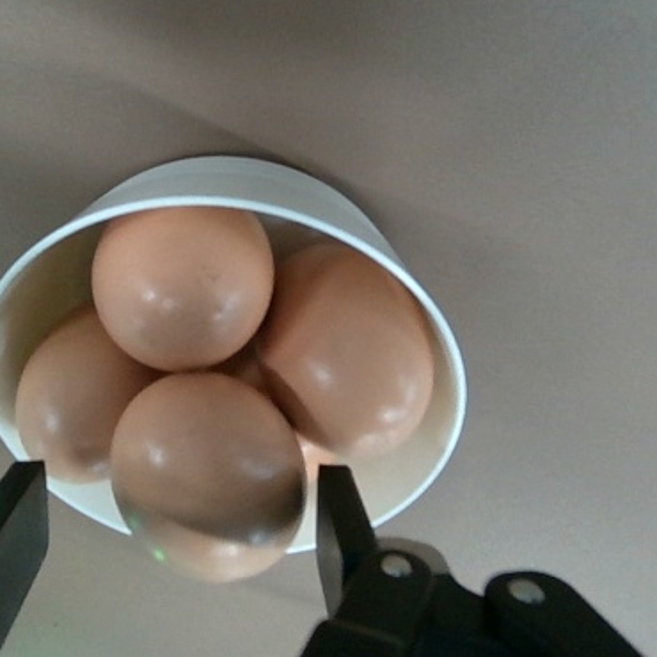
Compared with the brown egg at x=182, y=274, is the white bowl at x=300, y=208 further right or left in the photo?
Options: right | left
right
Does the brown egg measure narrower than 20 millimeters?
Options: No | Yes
No
